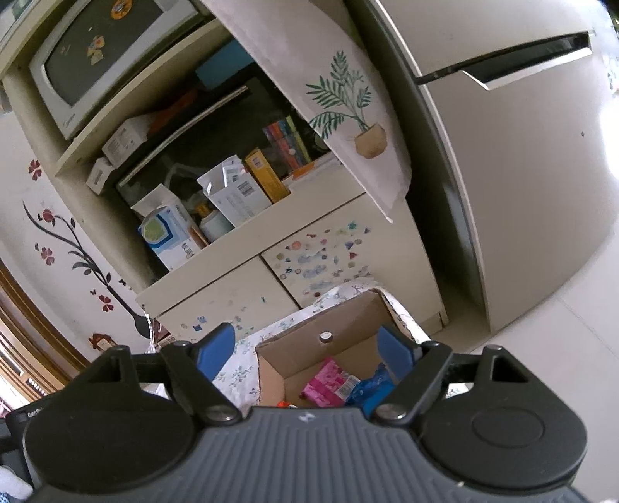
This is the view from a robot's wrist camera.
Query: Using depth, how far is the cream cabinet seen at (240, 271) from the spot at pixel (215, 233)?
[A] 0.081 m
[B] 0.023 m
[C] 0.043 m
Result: A
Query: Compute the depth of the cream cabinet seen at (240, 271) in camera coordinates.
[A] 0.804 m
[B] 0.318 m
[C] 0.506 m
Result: C
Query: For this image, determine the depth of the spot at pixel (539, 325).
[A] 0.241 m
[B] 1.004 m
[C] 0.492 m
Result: C
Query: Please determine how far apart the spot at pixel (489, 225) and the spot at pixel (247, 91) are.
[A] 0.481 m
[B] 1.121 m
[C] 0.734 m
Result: A
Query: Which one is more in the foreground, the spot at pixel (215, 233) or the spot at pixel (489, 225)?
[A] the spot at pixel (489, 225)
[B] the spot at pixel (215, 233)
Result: A
